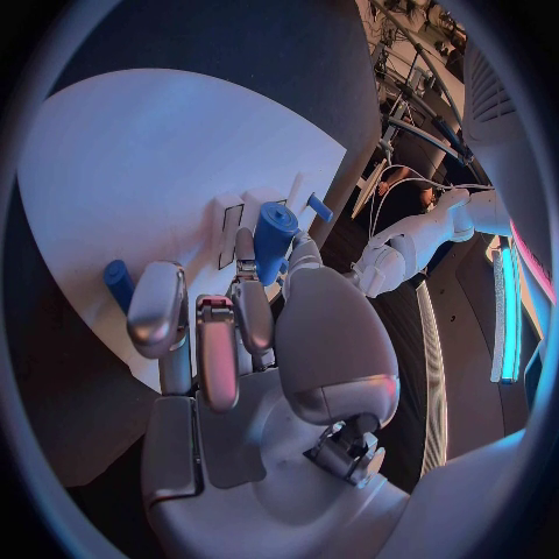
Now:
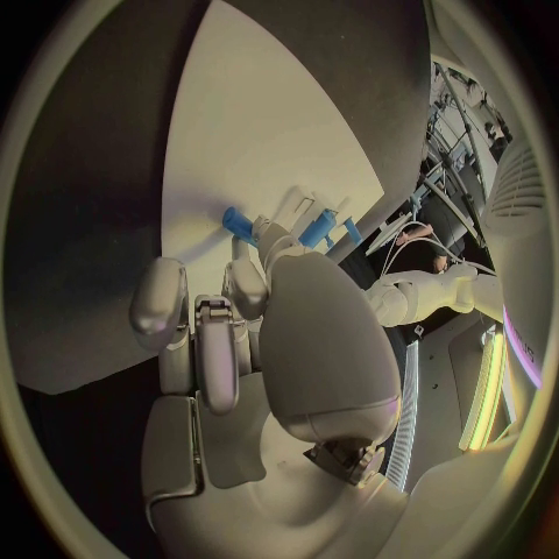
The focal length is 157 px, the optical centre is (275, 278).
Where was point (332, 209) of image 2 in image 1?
[278, 199]
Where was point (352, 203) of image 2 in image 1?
[306, 178]
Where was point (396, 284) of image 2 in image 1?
[387, 242]
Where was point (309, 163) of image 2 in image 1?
[216, 166]
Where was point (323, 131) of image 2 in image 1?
[213, 118]
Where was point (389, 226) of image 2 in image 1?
[367, 180]
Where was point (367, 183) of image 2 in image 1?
[319, 148]
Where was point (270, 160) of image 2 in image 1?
[158, 196]
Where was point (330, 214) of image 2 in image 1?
[276, 209]
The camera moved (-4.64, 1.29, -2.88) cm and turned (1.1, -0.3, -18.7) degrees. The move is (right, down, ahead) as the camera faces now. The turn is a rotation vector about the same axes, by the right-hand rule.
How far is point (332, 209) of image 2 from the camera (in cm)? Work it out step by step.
Match in image 1: (278, 199)
Lens distortion: too large to triangulate
Estimated depth: about 16.8 cm
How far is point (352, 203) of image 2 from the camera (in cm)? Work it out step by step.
Match in image 1: (306, 178)
Lens distortion: too large to triangulate
Estimated depth: about 22.5 cm
